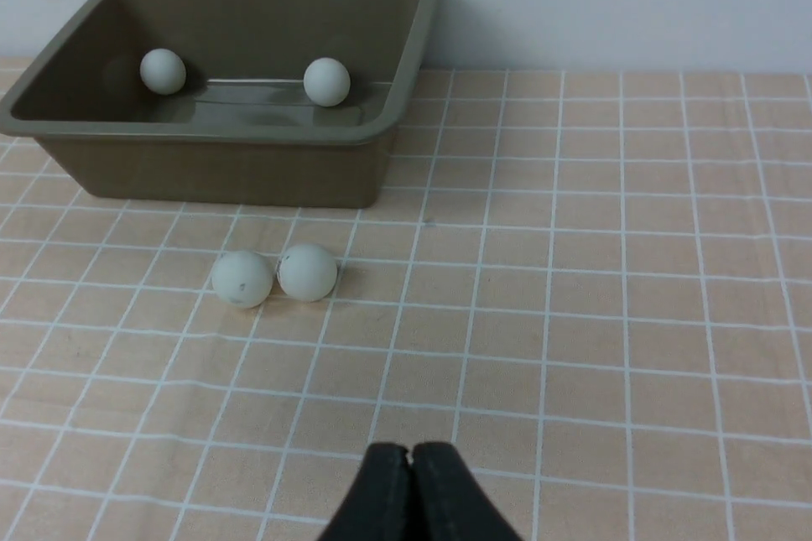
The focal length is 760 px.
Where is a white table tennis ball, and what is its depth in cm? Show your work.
Pixel: (307, 262)
Opposite edges: (278, 273), (337, 273)
Span in the image = 337 - 278 = 59 px
True span ≈ 3.9 cm
Depth = focal length * true span / span in the image = 760 * 3.9 / 59 = 50.2 cm
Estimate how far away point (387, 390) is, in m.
0.463
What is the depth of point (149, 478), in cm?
44.4
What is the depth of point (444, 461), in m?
0.107
